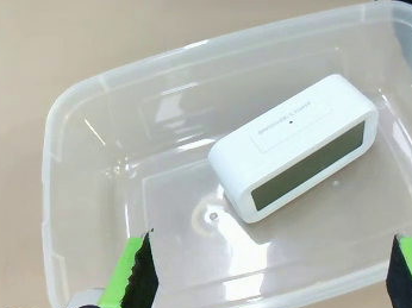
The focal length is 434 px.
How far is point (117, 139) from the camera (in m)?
0.389
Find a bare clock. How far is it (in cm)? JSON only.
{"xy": [297, 148], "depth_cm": 31.8}
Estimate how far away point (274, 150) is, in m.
0.319
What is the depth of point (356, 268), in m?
0.331
